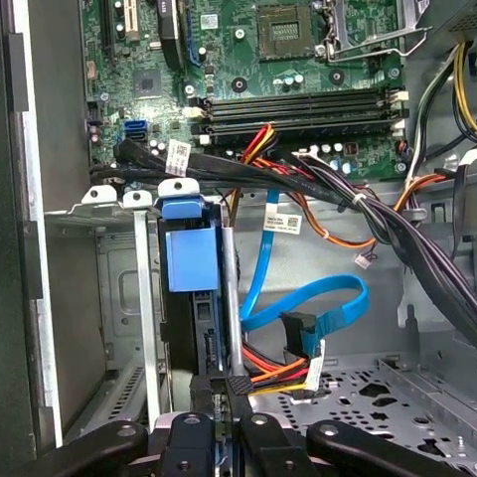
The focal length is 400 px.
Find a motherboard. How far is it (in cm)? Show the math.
Pixel: (197, 74)
Edge pixels: (86, 89), (401, 89)
Apparent size = 401 − 86 = 315 px
True size ≈ 23.8 cm
Depth = focal length × true size ÷ apparent size = 400 × 23.8 ÷ 315 = 30.2 cm
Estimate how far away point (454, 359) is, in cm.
26.5
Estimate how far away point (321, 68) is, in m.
0.301
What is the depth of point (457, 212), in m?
0.230
